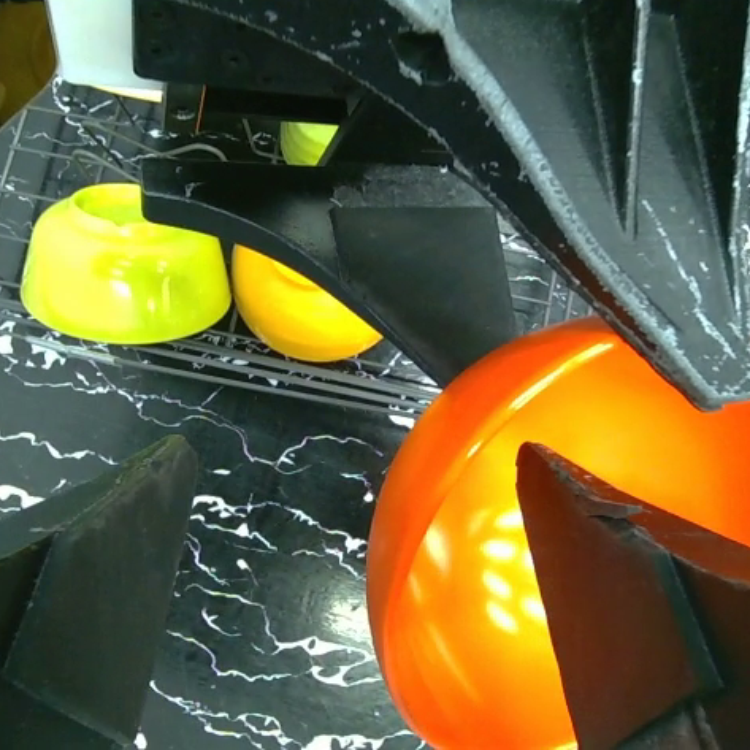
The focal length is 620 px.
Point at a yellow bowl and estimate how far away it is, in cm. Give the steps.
Location: (111, 275)
Endpoints: (26, 264), (224, 264)
Size in the image = 224 − 26 = 198 px
Physical size ≈ 10.0 cm
Distance = focal length × physical size / size in the image = 620 × 10.0 / 198 = 31.3 cm
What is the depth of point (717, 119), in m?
0.110
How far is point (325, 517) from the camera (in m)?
0.393
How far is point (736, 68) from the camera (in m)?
0.106
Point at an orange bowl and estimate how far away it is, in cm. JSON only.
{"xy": [463, 647], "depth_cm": 16.1}
